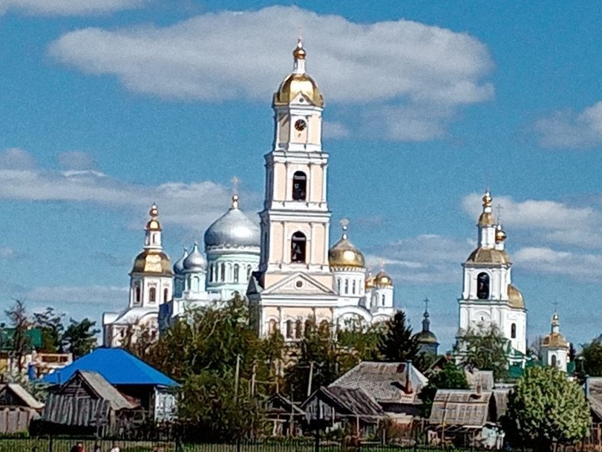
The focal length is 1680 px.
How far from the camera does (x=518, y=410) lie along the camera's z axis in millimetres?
50814

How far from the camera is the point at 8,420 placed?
66336mm

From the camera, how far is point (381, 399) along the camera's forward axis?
76.9 m

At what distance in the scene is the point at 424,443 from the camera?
2563 inches

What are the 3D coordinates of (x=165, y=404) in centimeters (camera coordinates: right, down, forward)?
(-596, 780, 7384)

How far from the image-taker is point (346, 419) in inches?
2756

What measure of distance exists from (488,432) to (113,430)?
15.5 meters

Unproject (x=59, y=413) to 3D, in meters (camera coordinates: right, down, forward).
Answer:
(-9.70, 7.52, 67.57)

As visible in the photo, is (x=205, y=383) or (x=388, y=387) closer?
(x=205, y=383)

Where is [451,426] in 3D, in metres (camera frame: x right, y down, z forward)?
(6.13, 8.13, 68.34)

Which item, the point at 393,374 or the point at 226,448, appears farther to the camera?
the point at 393,374

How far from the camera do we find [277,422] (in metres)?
69.9

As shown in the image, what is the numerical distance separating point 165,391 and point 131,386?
1525 millimetres

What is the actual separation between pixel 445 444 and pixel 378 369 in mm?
17226

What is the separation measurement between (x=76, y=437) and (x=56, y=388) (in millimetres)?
7379

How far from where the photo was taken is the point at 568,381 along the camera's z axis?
51.9m

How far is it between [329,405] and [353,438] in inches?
293

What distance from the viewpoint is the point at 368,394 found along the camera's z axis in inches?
2933

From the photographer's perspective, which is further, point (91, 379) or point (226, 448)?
point (91, 379)

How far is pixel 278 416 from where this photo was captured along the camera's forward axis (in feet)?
234

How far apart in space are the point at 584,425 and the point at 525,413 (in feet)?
6.23
